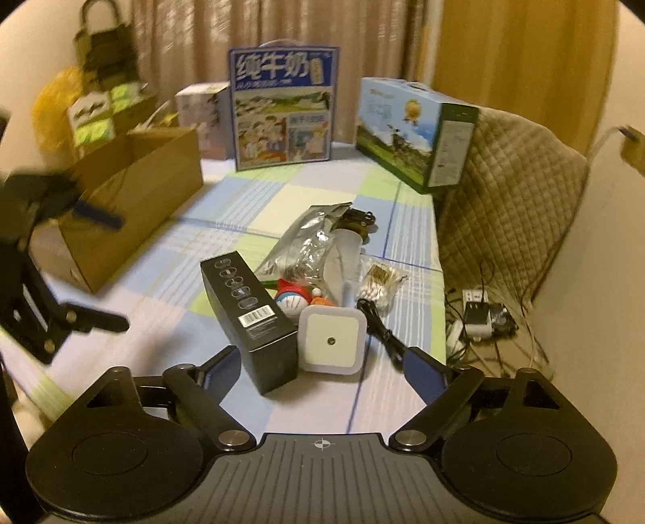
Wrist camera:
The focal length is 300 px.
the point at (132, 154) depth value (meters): 0.565
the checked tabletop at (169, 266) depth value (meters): 0.409
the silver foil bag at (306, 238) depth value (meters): 0.383
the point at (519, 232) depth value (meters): 0.724
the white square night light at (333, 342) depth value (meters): 0.286
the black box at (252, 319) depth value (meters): 0.249
